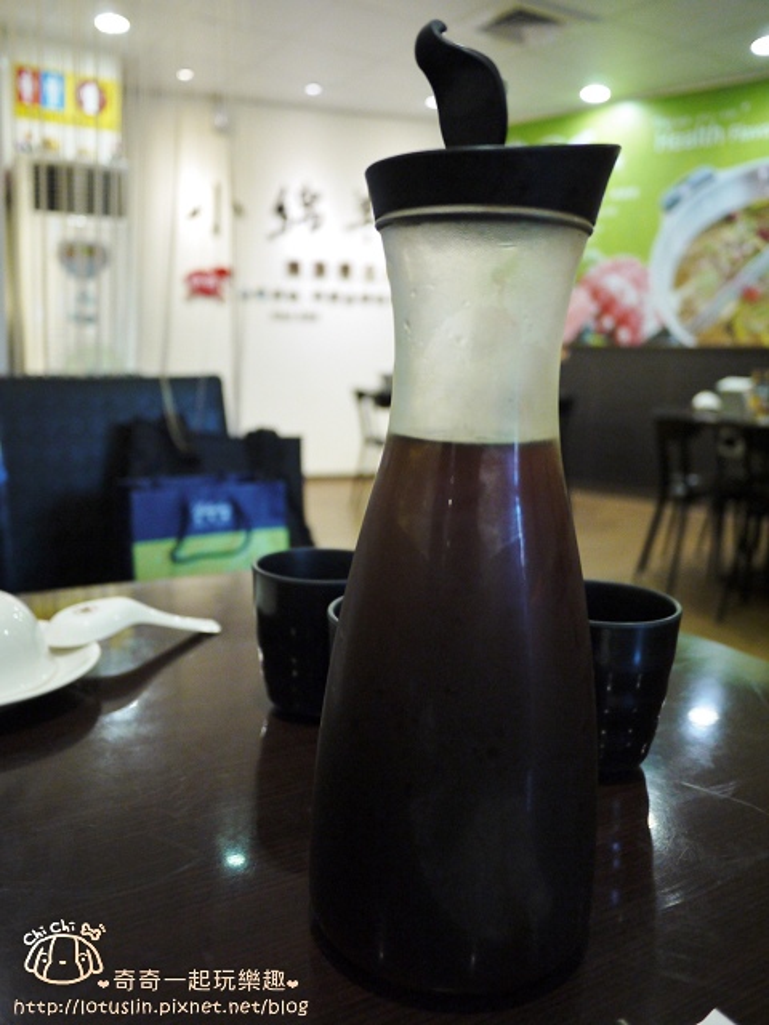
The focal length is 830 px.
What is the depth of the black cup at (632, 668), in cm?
40.9
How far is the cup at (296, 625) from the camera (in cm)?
46.1
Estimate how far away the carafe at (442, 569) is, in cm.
26.7
